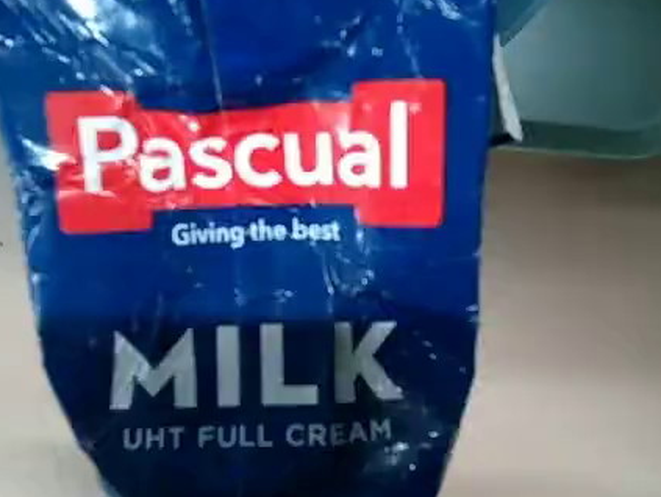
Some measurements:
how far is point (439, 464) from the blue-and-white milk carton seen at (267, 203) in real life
4.1 cm
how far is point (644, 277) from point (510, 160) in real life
11.0 cm
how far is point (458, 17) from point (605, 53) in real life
23.9 cm
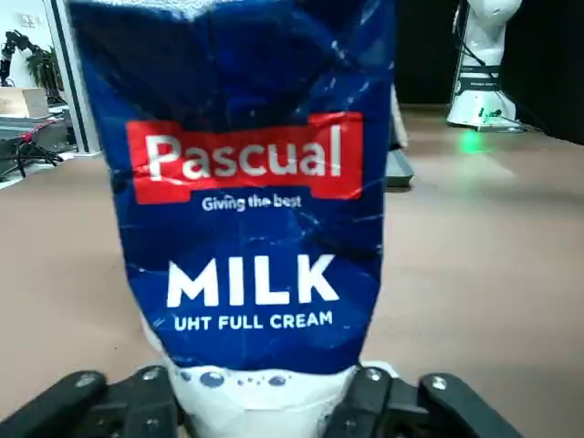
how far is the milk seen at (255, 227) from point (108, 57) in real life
4.3 cm
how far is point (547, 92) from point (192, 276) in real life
124.3 cm
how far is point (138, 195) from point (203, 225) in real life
1.5 cm
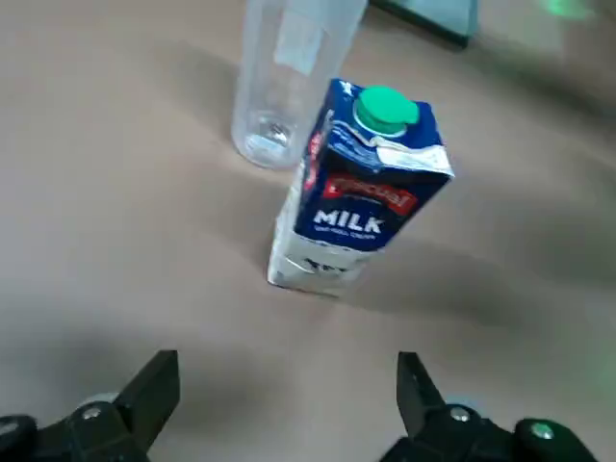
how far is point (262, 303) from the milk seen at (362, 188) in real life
17.8 cm
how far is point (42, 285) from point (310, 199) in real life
24.3 cm
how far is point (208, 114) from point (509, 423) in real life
45.2 cm
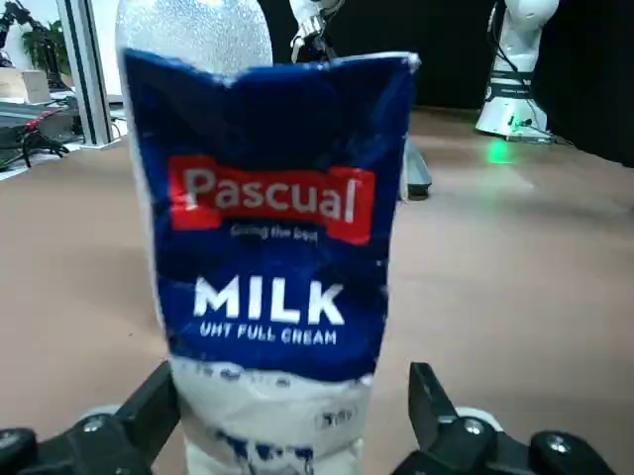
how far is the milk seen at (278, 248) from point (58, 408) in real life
21.6 cm
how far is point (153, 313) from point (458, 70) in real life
151.8 cm
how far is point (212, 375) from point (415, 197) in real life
54.2 cm
